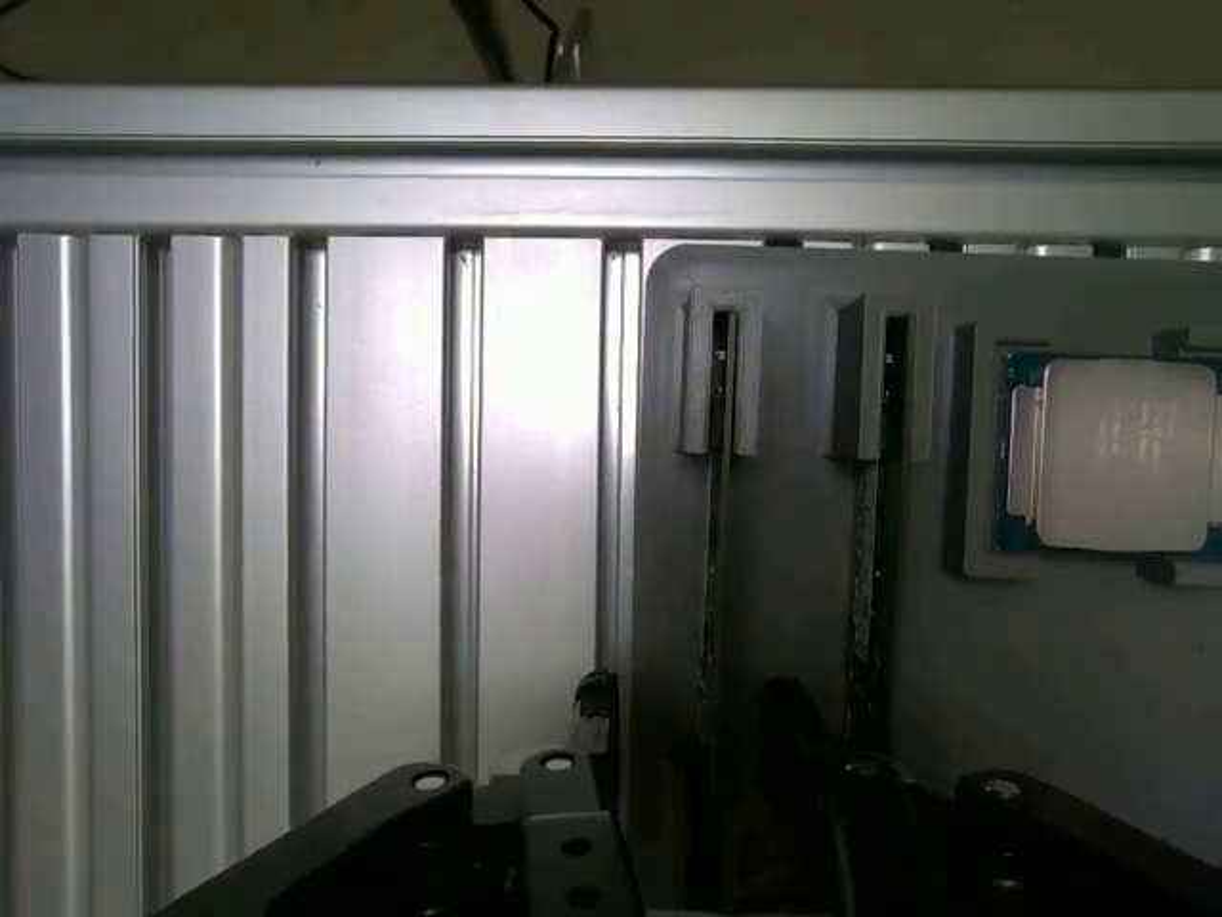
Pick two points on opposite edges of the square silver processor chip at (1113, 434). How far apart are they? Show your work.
Actual size ~ 4.2 cm
Edges: (1107, 551), (1117, 360)
Size in pixels = sqrt((1117 - 1107)**2 + (551 - 360)**2) = 191 px
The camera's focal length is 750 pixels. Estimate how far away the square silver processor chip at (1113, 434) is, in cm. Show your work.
Depth = focal length * actual size / size in pixels = 750 * 4.2 / 191 = 16.5 cm
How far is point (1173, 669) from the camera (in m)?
0.177
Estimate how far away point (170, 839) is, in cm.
19.0
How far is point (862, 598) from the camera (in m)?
0.176
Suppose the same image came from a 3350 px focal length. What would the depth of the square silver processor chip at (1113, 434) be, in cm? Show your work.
Depth = focal length * actual size / size in pixels = 3350 * 4.2 / 191 = 73.7 cm
